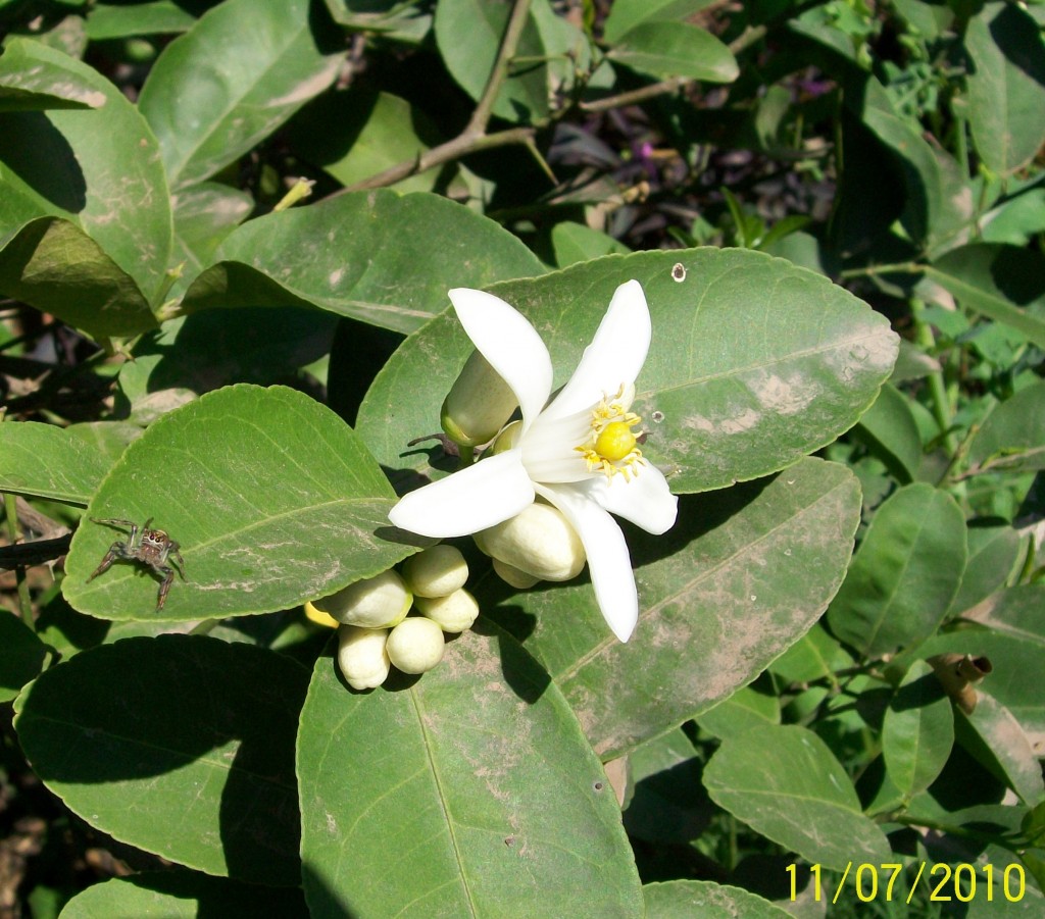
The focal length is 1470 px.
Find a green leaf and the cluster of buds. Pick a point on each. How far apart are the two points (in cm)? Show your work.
Green leaf: pixel (697, 374), depth ~ 21.5 cm
Cluster of buds: pixel (393, 619), depth ~ 19.8 cm
Difference across the image ~ 5.5 cm
Depth difference = 21.5 - 19.8 = 1.7 cm
Total distance = sqrt(difference across the image**2 + depth difference**2) = sqrt(5.5**2 + 1.7**2) = 5.8 cm
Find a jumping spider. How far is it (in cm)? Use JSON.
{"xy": [144, 554], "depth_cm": 17.1}
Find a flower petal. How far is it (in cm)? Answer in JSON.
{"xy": [601, 556], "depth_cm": 19.1}
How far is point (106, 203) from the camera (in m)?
0.247
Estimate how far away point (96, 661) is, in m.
0.216
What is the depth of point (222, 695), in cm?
22.2
